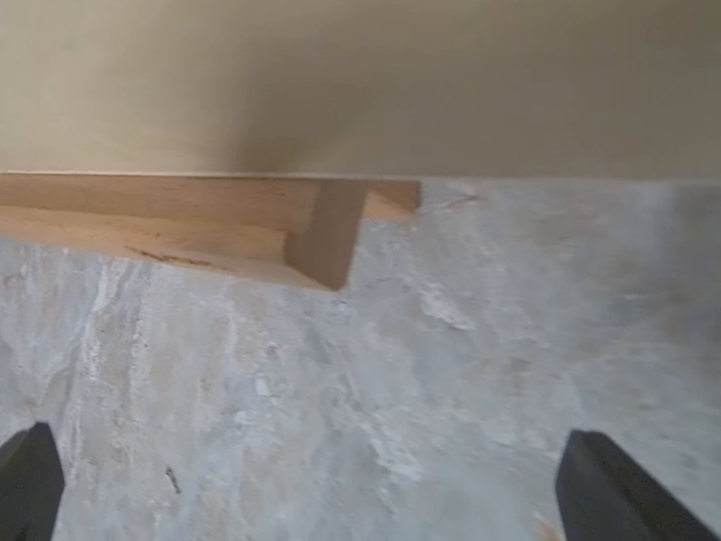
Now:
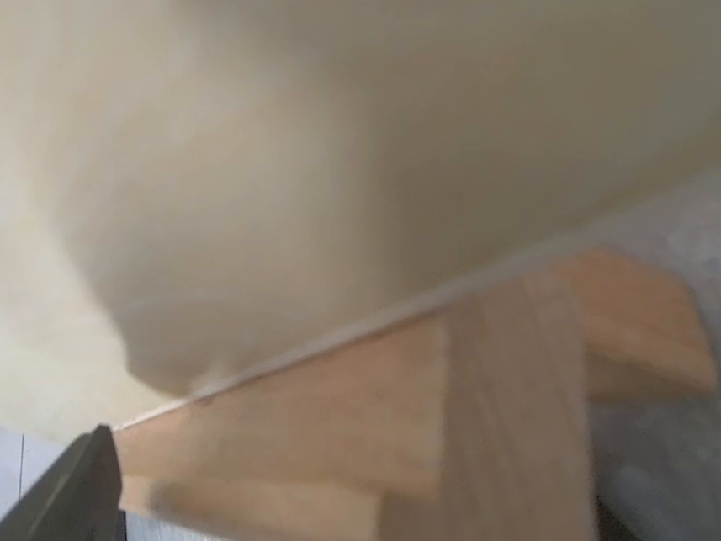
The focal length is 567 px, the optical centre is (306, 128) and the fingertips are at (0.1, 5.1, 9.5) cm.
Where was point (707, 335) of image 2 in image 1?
[418, 195]
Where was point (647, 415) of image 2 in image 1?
[378, 226]
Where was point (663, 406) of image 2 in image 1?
[387, 223]
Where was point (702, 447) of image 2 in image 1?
[397, 243]
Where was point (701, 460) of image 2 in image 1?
[394, 249]
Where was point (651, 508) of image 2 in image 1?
[365, 267]
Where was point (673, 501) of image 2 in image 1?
[376, 265]
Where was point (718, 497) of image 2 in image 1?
[396, 265]
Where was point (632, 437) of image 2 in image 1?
[368, 235]
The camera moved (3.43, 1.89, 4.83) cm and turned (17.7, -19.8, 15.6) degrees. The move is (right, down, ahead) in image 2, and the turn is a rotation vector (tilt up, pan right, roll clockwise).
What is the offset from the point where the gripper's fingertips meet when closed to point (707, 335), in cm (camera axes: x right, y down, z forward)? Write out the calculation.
Match in image 1: (418, 195)
Lens distortion: small
With the camera's turn undone = (418, 195) rotated by (-17.7, 19.8, -15.6) degrees = (714, 338)
Disparity in x = 714 − 707 = 7 px, too small to triangulate
Depth ≈ 7.7 cm
Right of the camera ≈ 5.5 cm
Down from the camera ≈ 2.6 cm
Offset = (right, down, depth) − fingertips = (5.5, 2.6, 7.7) − (0.1, 5.1, 9.5) = (5.4, -2.5, -1.8) cm
Would the fingertips close on that exact spot? no
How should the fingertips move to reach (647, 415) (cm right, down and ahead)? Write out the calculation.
Match in image 1: (378, 226)
Lens distortion: small, but non-square pixels can throw off triangulation
Depth ≈ 8.4 cm
Right of the camera ≈ 5.1 cm
Down from the camera ≈ 4.0 cm
Offset = (right, down, depth) − fingertips = (5.1, 4.0, 8.4) − (0.1, 5.1, 9.5) = (5.0, -1.1, -1.1) cm
Would the fingertips close on that exact spot? maybe
